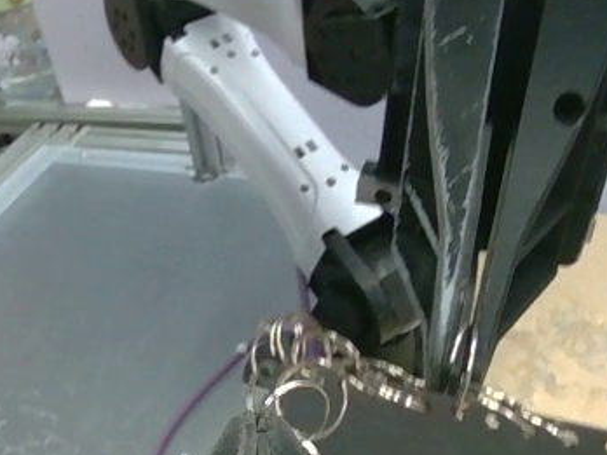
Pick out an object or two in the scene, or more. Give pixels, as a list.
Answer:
- keyring [309, 384]

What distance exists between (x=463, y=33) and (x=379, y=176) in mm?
68

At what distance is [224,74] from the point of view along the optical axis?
0.525 metres

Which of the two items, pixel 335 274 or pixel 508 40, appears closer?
pixel 508 40

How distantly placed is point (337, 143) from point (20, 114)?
56.1 centimetres

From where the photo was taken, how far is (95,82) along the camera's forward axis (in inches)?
41.57

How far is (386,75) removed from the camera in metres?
0.341

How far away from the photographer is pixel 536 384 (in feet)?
1.866

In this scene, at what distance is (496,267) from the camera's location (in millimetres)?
197

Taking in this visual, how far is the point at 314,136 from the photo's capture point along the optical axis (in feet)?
1.700

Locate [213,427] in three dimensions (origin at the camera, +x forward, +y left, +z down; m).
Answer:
(0.559, 0.068, 0.150)

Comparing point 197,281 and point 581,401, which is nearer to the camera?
point 581,401

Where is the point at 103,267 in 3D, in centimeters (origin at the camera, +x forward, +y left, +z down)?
(73.7, 19.7, 4.0)

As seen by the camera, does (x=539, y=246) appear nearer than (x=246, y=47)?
Yes

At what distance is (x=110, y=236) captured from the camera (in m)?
0.778

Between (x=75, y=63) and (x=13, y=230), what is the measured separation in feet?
1.119

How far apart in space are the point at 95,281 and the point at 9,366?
11.9 cm

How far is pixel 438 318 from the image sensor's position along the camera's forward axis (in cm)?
19.5
